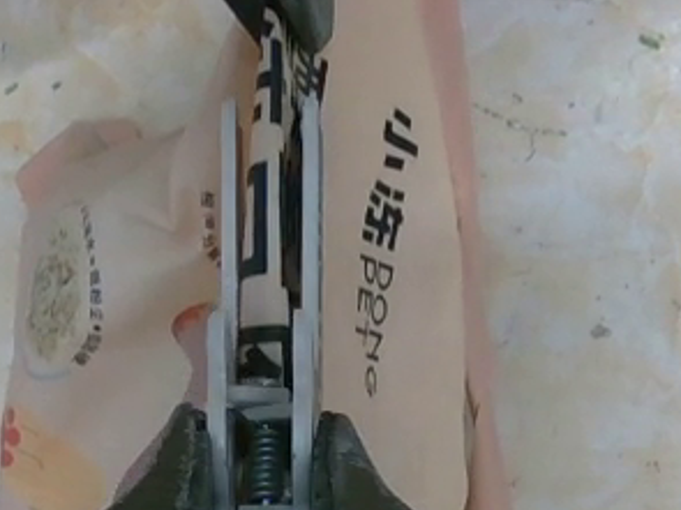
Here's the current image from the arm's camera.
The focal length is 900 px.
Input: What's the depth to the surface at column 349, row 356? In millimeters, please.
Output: Approx. 189mm.
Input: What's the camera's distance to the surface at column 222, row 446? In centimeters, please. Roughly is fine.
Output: Approx. 13cm.
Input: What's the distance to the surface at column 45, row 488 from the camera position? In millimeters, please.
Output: Approx. 248mm.
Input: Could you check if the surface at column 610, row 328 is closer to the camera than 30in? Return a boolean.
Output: True
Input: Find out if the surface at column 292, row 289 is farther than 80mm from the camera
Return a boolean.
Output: True
